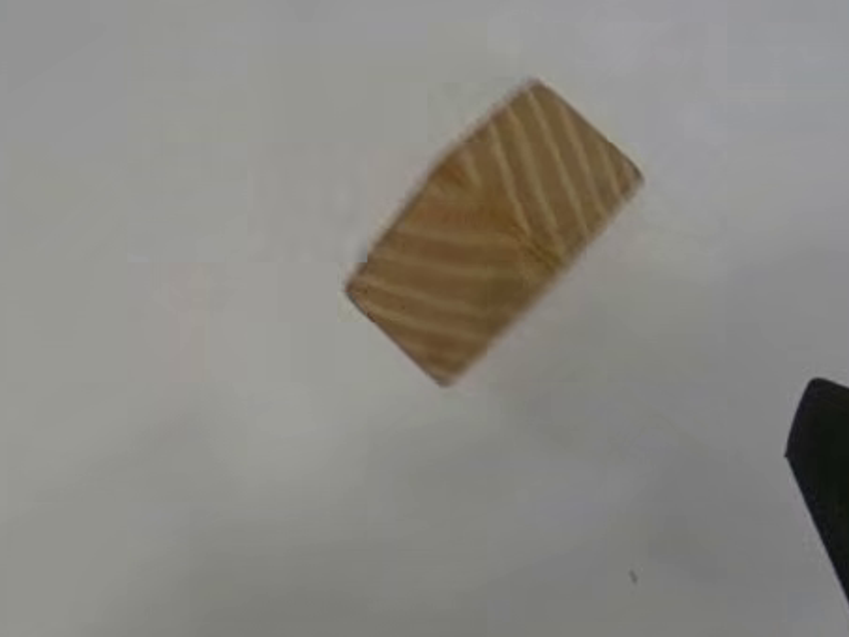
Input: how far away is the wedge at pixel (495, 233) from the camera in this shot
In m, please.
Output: 0.188m
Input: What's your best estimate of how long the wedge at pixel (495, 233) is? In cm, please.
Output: 4.9cm
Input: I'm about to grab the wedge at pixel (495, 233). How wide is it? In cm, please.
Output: 2.6cm
